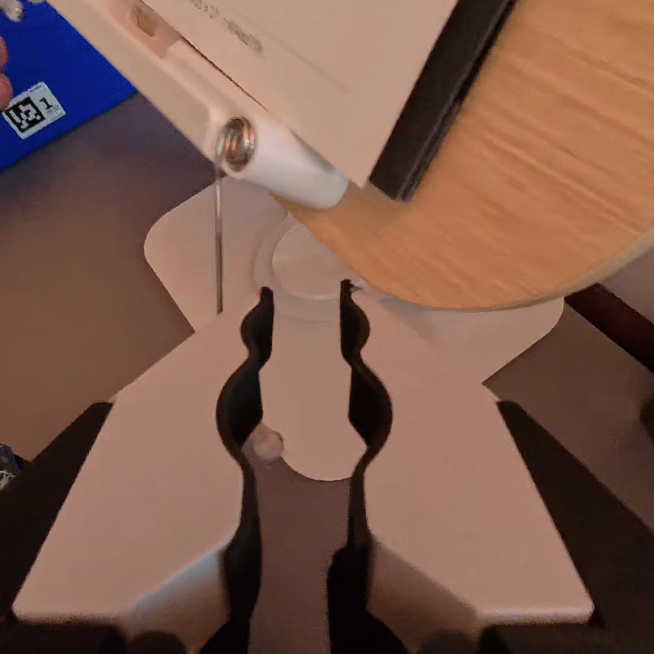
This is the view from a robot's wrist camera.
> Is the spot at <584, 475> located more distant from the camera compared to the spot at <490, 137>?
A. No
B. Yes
A.
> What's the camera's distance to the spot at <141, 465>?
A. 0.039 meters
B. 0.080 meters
B.
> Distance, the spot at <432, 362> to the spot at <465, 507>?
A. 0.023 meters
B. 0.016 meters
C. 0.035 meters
C.
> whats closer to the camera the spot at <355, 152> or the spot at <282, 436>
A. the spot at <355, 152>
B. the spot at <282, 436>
A.
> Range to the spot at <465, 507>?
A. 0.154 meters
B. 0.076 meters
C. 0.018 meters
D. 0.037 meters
B.
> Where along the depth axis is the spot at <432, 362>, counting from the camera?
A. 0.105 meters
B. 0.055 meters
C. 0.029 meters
A.
